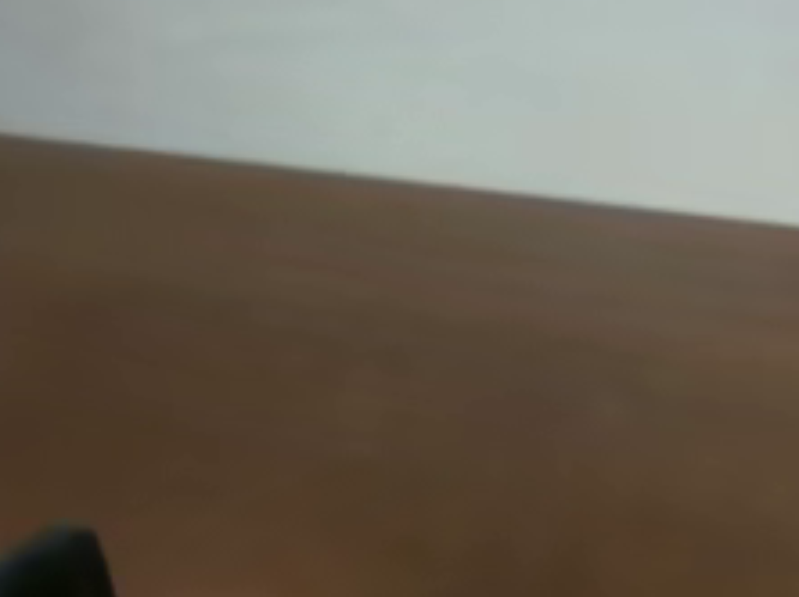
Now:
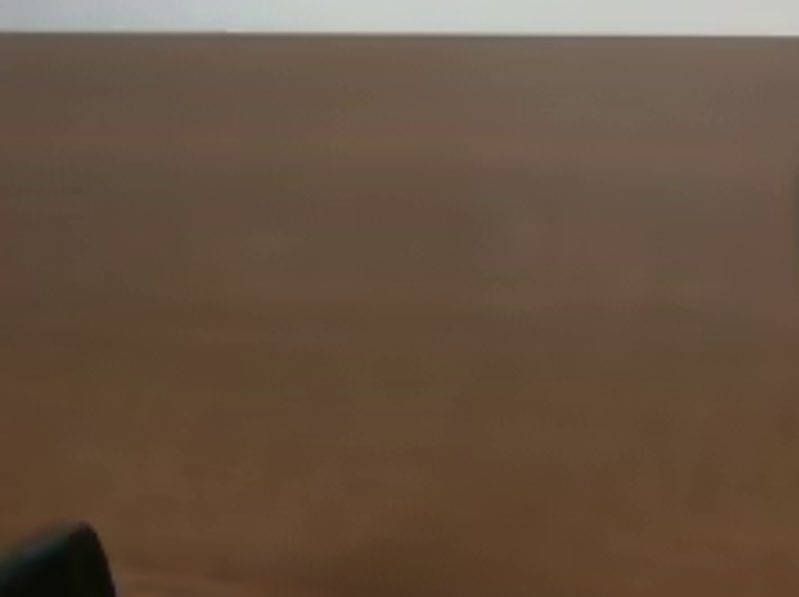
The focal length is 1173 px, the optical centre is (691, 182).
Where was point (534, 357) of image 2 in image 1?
[608, 545]
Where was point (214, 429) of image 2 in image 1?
[306, 585]
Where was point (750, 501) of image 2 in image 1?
out of view
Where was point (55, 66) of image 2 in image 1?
[175, 188]
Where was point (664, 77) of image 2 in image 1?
[744, 262]
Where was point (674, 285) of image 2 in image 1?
[744, 485]
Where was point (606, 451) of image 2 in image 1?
out of view
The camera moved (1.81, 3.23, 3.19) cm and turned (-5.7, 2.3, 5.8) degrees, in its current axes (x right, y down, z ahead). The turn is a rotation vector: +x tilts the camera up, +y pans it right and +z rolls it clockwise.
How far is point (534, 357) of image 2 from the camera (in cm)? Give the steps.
Match in image 1: (608, 545)
Lens distortion: small
With the camera's turn undone = (608, 545) rotated by (5.7, -2.3, -5.8) degrees = (594, 430)
Parallax in y = 430 - 357 = 73 px
Pixels from centre = 430 - 182 = 248 px
Depth = (focal length * move down - pixels from centre * move ahead) / parallax = (1173 * 3.23 - 248 * 3.19) / 73 = (3788.79 - 791.12) / 73 = 2997.67 / 73 = 41.1 cm
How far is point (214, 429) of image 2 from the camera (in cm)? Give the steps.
Match in image 1: (306, 585)
Lens distortion: small
With the camera's turn undone = (306, 585) rotated by (5.7, -2.3, -5.8) degrees = (302, 501)
Parallax in x = 302 - 214 = 88 px
Pixels from centre = 302 - 691 = -389 px
Depth = (focal length * move right - pixels from centre * move ahead) / parallax = (1173 * 1.81 - (-389) * 3.19) / 88 = (2123.13 - (-1240.91)) / 88 = 3364.04 / 88 = 38.2 cm
